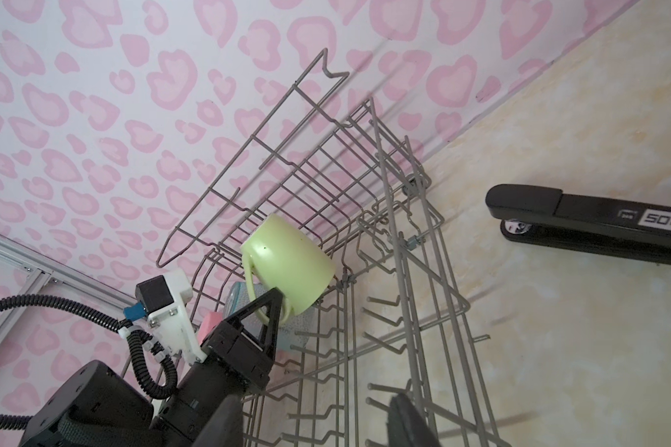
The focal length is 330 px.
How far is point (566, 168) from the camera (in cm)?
35.1
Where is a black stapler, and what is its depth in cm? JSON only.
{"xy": [616, 228], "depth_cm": 25.7}
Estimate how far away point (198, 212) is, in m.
0.697
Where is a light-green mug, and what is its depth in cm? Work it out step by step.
Location: (289, 264)
Edges: (246, 240), (316, 300)
Span in pixels = sqrt((316 - 246)^2 + (300 - 240)^2) = 92 px
Actual span ≈ 10.5 cm
Distance = focal length * actual span / span in pixels = 330 * 10.5 / 92 = 37.7 cm
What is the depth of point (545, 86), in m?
0.428
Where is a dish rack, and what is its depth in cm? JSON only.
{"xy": [322, 170], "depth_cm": 61.0}
